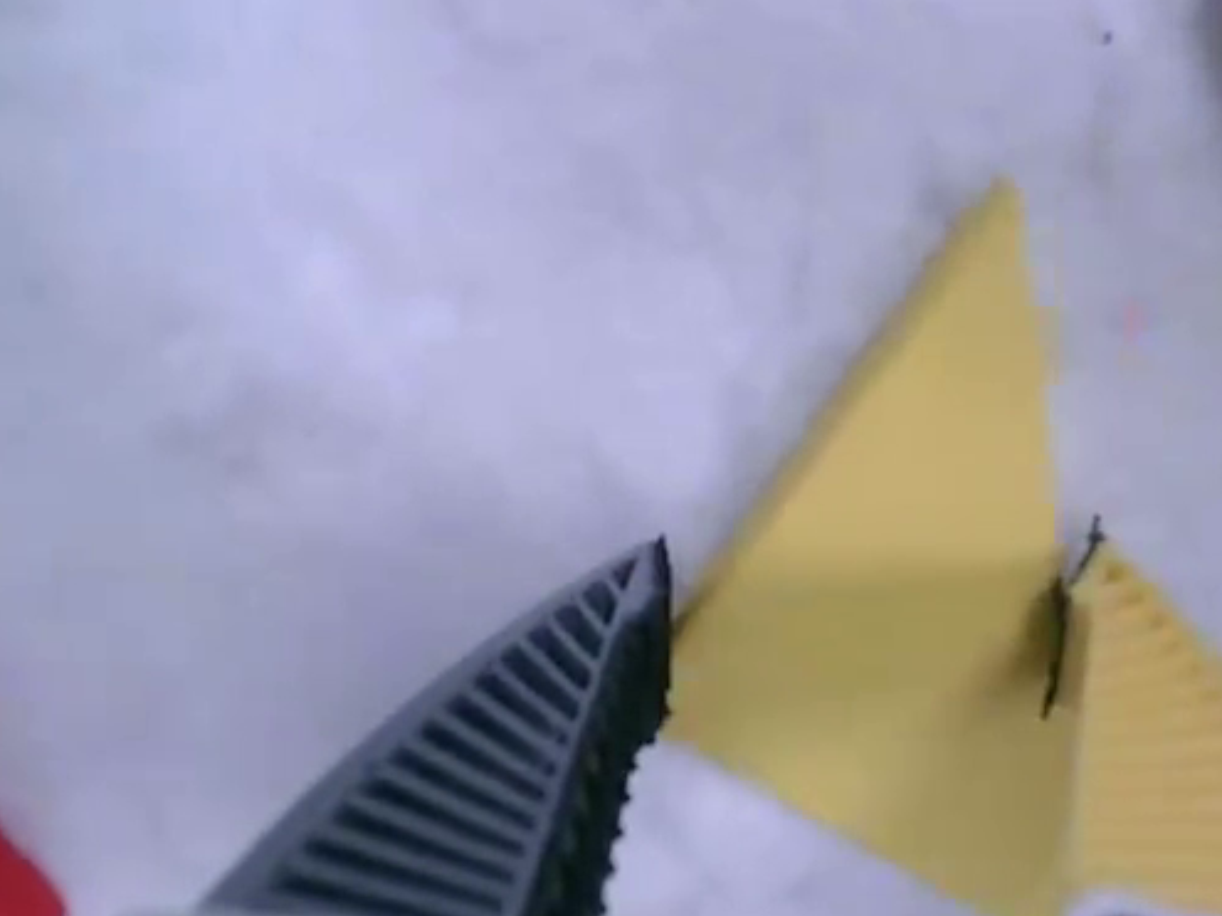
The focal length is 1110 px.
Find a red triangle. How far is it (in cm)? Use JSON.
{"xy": [6, 909], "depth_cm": 13.5}
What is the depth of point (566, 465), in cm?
12.2
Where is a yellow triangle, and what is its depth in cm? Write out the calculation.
Pixel: (862, 645)
Edges: (719, 565), (1052, 565)
Size in pixels = 1052 - 719 = 333 px
Physical size: about 3.5 cm
Depth = focal length * physical size / size in pixels = 1110 * 3.5 / 333 = 11.7 cm
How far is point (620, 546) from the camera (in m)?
0.125
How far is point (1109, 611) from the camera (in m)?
0.110
